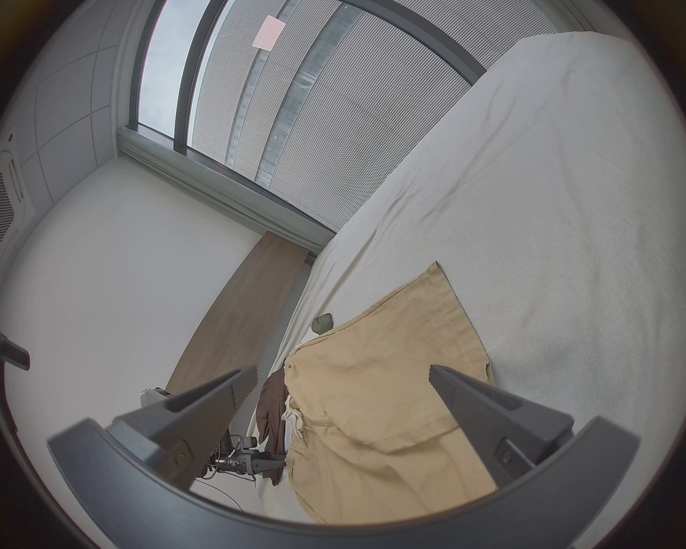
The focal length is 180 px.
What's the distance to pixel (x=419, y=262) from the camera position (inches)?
13.2 in from the camera.
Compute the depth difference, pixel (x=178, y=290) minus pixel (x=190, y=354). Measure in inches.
Estimated 5.8 in.
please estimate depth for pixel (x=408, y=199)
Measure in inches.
Close to 20.4 in.
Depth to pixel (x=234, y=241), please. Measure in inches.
51.6 in or so.
